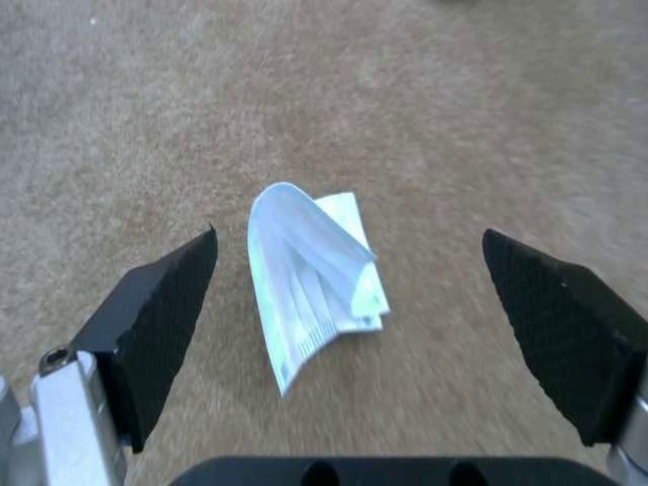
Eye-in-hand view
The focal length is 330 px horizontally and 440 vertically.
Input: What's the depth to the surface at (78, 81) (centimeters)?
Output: 30.4 cm
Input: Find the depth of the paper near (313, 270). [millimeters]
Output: 214 mm
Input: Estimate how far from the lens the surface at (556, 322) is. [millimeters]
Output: 89 mm
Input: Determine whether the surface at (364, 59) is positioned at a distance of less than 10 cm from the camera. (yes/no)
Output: no
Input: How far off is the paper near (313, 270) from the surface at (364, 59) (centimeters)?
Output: 19.9 cm
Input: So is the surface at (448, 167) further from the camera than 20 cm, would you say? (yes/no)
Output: yes
